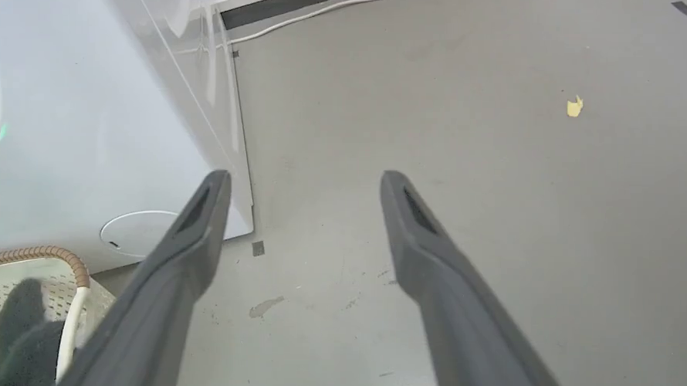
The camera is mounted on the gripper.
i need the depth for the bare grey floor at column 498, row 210 52.4 cm
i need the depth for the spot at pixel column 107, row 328 6.2 cm
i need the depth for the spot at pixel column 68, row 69 23.7 cm
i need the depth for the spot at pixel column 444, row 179 55.5 cm
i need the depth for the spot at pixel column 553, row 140 57.0 cm
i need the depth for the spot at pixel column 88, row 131 28.5 cm
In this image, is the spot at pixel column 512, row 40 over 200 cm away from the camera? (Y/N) N
